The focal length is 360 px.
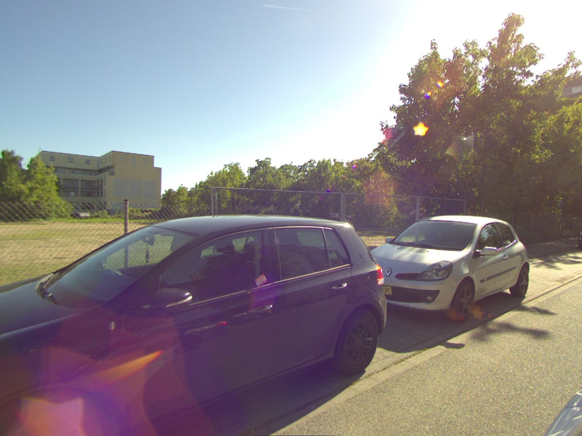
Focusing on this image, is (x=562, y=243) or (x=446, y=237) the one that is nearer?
(x=446, y=237)

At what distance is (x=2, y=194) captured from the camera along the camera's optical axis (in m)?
48.2

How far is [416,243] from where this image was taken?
19.8 ft

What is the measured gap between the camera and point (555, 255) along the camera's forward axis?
42.3 feet

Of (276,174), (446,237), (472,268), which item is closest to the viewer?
(472,268)

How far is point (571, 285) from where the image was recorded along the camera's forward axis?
7857 mm

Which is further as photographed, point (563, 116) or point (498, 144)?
point (563, 116)

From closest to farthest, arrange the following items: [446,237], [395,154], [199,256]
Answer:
1. [199,256]
2. [446,237]
3. [395,154]

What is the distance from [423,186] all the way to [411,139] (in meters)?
1.99

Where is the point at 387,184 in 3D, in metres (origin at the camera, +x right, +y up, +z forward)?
(4.77, 1.61, 17.61)

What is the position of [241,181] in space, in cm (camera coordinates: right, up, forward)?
(-868, 629, 6400)

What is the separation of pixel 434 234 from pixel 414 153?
307 inches

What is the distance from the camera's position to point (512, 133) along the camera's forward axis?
43.3 ft

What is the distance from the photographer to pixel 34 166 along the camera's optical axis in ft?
252

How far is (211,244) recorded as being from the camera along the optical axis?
2725 mm

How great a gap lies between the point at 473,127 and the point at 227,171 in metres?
57.4

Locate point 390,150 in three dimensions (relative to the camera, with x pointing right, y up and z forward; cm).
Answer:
(391, 257, 1411)

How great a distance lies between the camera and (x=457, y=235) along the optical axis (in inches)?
286

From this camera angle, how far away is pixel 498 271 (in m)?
5.78

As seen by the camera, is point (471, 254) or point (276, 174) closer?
point (471, 254)

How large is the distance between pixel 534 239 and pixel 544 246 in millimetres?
2442

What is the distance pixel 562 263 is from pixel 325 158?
37.8m

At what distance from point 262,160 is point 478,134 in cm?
5215
